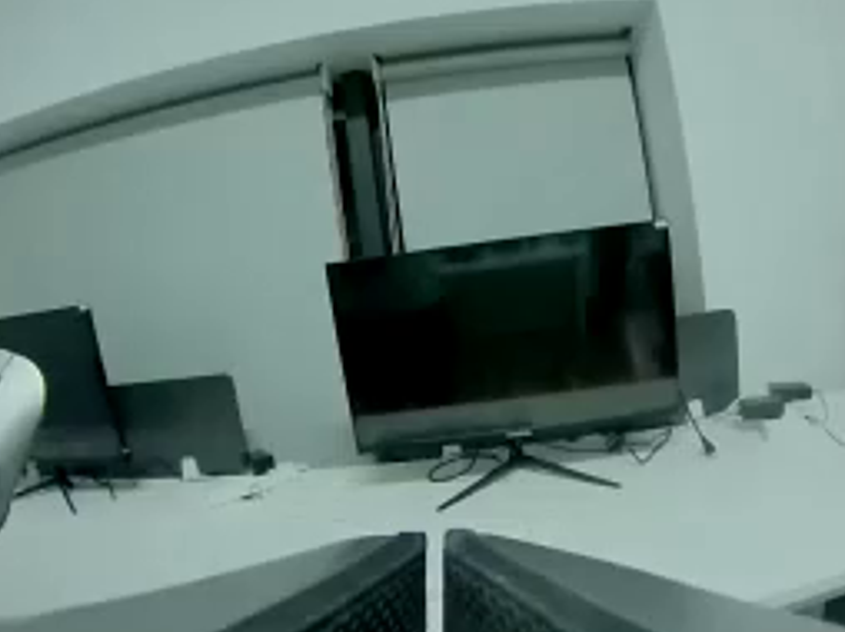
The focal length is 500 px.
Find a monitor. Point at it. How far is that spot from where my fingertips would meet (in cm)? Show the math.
Where the fingertips would meet: pixel (412, 538), depth ~ 10.7 cm
Monitor: pixel (547, 337), depth ~ 87.4 cm
Forward = object depth - fingertip depth = 87.4 - 10.7 = 76.7 cm
Right of the fingertips ~ 18.8 cm
Down from the fingertips ~ 1.2 cm
Distance = sqrt(forward**2 + right**2 + down**2) = sqrt(76.7**2 + 18.8**2 + 1.2**2) = 79.0 cm
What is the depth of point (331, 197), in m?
1.26
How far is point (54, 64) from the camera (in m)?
1.10
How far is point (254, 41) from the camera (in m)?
1.09
